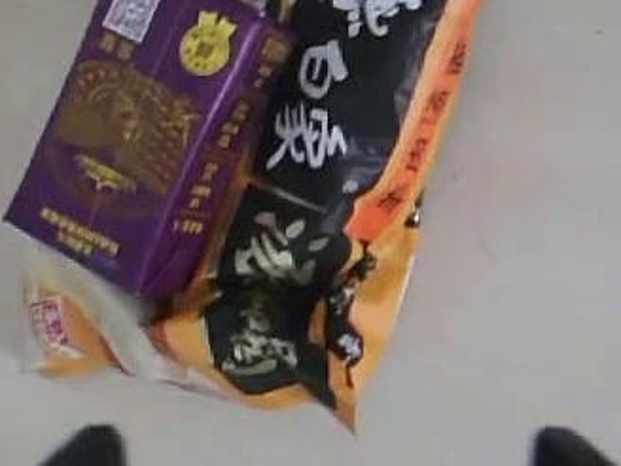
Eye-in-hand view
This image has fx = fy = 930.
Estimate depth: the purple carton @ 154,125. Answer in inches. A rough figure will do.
It's roughly 10 inches from the lens.

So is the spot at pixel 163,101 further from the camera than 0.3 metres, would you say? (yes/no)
no

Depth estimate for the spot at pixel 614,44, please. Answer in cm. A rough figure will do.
Somewhere near 29 centimetres.

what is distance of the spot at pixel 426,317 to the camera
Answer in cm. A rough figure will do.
30 centimetres.

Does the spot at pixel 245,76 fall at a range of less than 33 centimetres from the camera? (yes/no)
yes

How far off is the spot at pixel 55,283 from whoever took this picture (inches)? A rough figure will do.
It's 11 inches away.

